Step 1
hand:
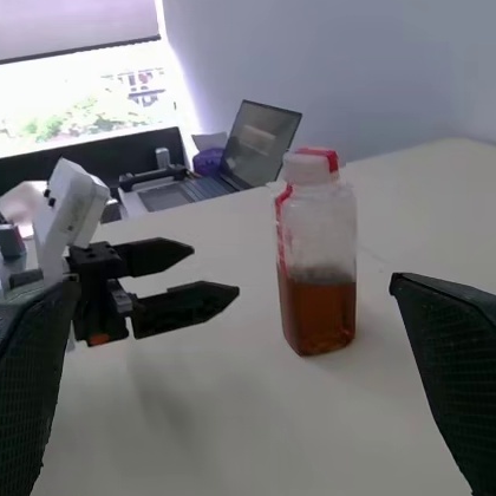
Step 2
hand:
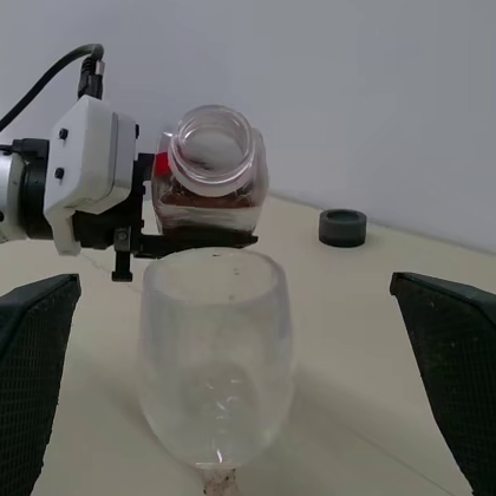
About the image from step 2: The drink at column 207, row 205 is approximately 5 centimetres in width.
